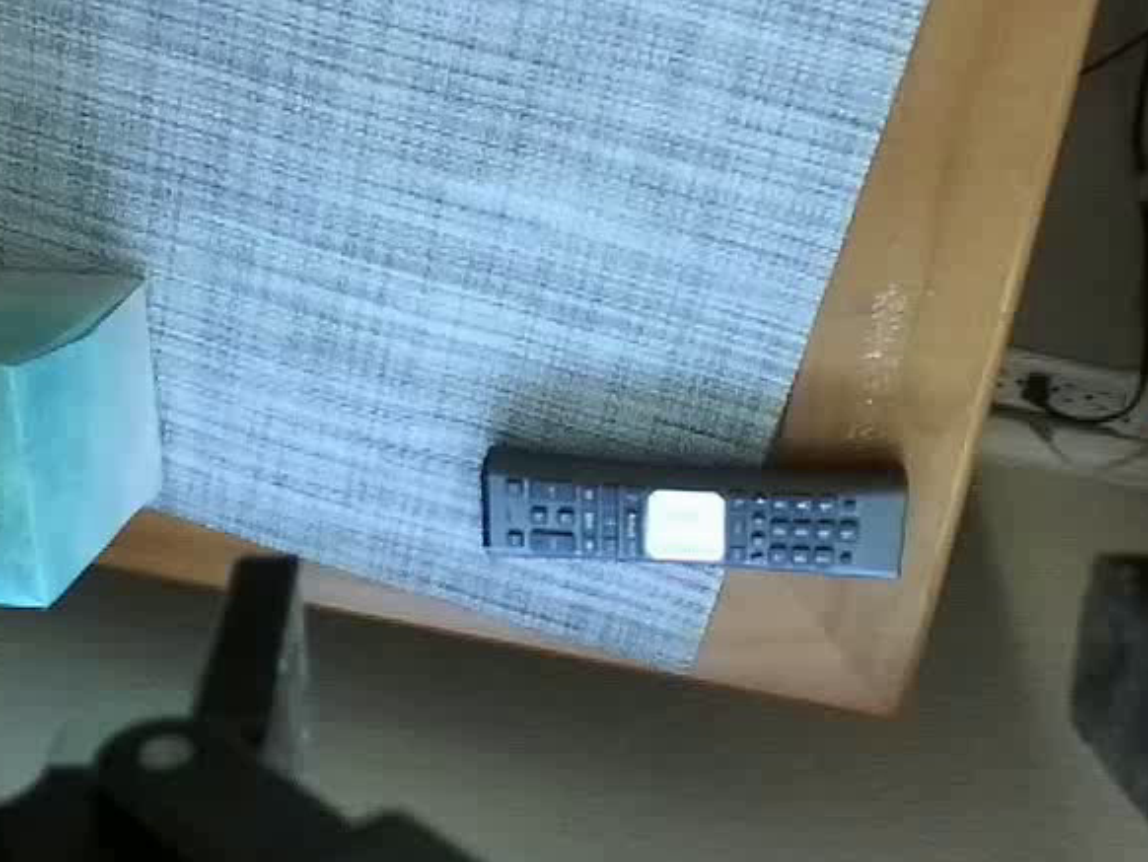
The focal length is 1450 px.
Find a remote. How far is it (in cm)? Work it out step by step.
Location: (576, 507)
Edge pixels: (484, 501), (904, 524)
Size in the image = sqrt((904 - 484)**2 + (524 - 501)**2) = 421 px
Physical size ~ 18.5 cm
Distance = focal length * physical size / size in the image = 1450 * 18.5 / 421 = 63.7 cm
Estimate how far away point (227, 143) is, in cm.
66.1
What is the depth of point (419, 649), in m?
0.812
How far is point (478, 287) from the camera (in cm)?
65.9
